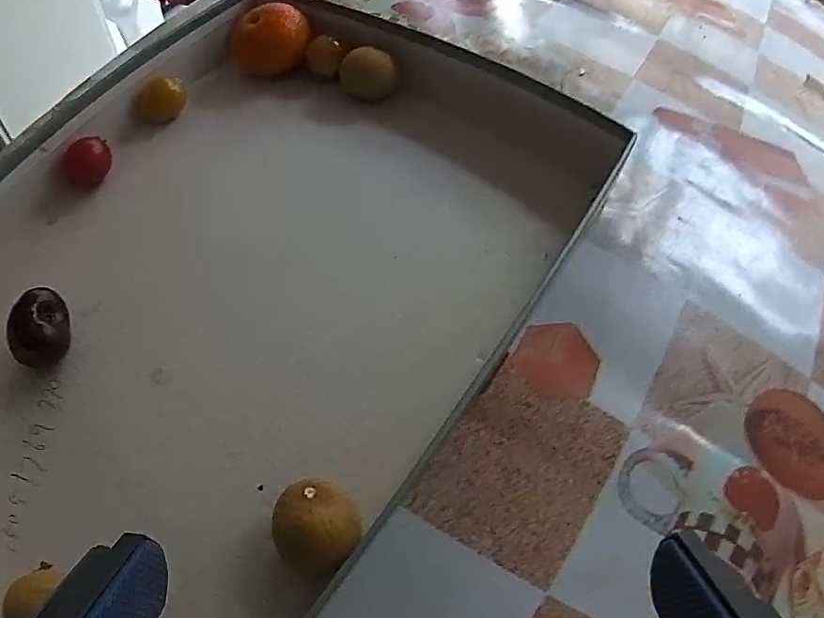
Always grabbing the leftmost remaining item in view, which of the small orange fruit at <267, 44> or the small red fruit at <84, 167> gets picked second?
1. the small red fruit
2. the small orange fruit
2

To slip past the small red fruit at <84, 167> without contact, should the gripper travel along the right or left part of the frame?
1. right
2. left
1

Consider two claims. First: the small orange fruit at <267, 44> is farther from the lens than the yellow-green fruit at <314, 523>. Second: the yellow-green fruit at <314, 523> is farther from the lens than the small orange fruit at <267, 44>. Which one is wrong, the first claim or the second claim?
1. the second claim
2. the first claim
1

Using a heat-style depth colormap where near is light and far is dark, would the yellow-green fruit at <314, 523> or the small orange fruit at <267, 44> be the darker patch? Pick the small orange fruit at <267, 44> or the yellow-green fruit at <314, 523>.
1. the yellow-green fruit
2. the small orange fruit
2

